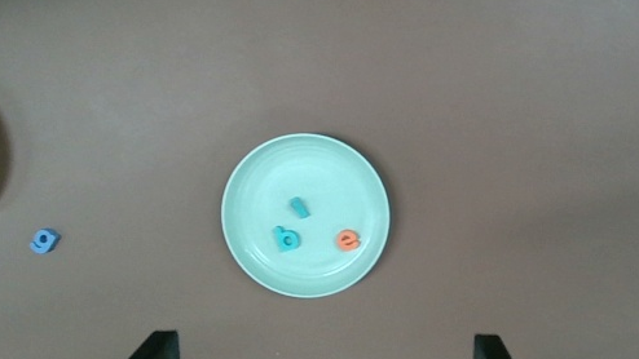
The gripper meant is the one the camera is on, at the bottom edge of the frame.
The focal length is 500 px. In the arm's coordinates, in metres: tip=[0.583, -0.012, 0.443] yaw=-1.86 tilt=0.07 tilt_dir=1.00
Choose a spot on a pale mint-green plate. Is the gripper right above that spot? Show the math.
Pale mint-green plate: pixel (313, 168)
Spot straight below the gripper: (374, 179)
Error right in the image ~ -0.073 m
Error up in the image ~ 0.012 m
Image right, in the arm's axes = (cos(yaw), sin(yaw)) = (cos(-1.86), sin(-1.86)) = (-0.285, -0.958)
Image up, in the arm's axes = (-sin(yaw), cos(yaw)) = (0.958, -0.285)
Move = error right * image right + error up * image up = -0.073 * (-0.285, -0.958) + 0.012 * (0.958, -0.285) = (0.032, 0.067) m
Goal = tip + move = (0.583, -0.012) + (0.032, 0.067) = (0.615, 0.055) m
Length of the move = sqrt(0.032**2 + 0.067**2) = 0.074 m
Lined up (within 0.02 m)? 0.074 >= 0.02, so no
